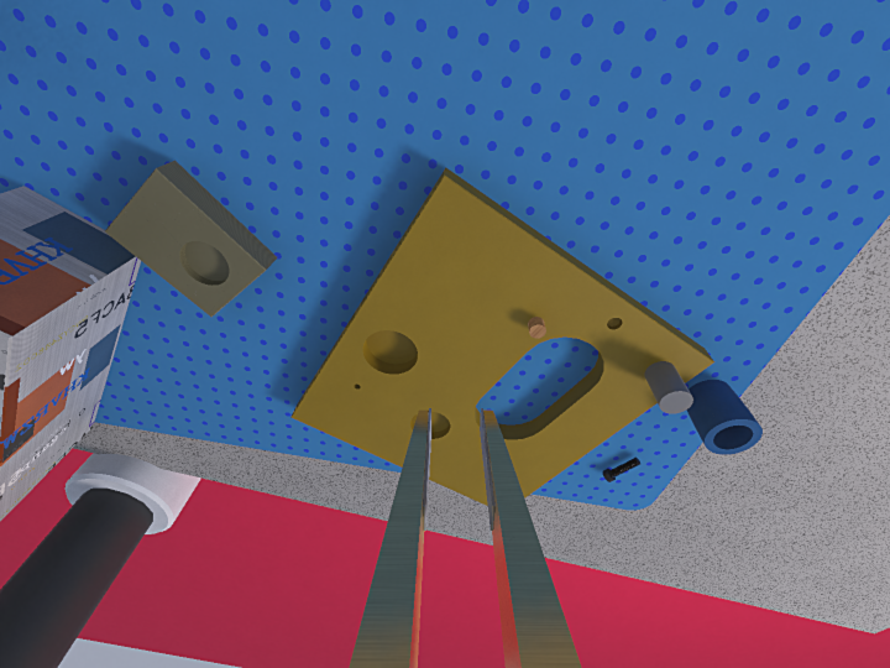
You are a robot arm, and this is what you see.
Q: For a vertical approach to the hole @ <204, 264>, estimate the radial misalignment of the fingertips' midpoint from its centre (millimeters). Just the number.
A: 138
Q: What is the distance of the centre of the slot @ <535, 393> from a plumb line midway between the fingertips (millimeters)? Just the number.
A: 101
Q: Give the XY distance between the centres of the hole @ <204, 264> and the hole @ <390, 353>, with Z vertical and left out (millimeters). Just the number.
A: 110
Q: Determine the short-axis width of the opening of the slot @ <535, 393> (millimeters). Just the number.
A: 50
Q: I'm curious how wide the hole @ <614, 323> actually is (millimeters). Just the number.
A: 8
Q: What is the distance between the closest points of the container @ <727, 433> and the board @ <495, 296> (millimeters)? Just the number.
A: 18
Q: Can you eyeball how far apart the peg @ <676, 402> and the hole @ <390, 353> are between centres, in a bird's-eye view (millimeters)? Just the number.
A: 160
